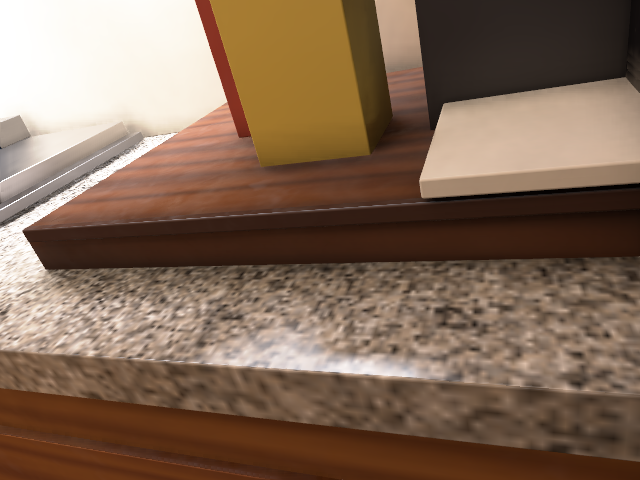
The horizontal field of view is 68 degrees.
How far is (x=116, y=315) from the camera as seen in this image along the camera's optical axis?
40.0 centimetres

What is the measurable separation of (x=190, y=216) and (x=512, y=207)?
0.256 meters

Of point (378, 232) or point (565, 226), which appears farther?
point (378, 232)

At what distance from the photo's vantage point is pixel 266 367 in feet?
0.990

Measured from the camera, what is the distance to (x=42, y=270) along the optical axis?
1.702ft

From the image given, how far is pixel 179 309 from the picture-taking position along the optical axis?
1.264 ft

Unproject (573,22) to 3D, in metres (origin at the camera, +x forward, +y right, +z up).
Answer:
(0.389, 0.209, 0.179)

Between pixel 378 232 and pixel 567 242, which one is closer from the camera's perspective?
pixel 567 242

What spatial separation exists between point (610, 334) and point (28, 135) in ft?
3.847

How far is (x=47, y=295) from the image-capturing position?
46.3 cm

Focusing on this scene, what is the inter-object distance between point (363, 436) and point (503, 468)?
0.094 meters

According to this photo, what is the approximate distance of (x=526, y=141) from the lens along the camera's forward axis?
1.077 ft

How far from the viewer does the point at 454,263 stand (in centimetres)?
35.3

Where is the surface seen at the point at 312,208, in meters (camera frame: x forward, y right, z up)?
(0.362, -0.006, 0.024)

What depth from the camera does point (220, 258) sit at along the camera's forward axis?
16.88 inches

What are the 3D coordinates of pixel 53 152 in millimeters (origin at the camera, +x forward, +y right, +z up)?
(832, -469, 154)

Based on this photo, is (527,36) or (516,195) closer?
(516,195)

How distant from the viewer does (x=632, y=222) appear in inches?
11.87

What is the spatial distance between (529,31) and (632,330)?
0.268 m

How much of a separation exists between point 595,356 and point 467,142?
0.172m

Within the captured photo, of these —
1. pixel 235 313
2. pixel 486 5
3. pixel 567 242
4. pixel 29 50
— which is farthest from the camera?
pixel 29 50

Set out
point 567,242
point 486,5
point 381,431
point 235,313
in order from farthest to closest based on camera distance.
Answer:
point 486,5, point 235,313, point 567,242, point 381,431

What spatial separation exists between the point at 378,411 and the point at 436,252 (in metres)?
0.128
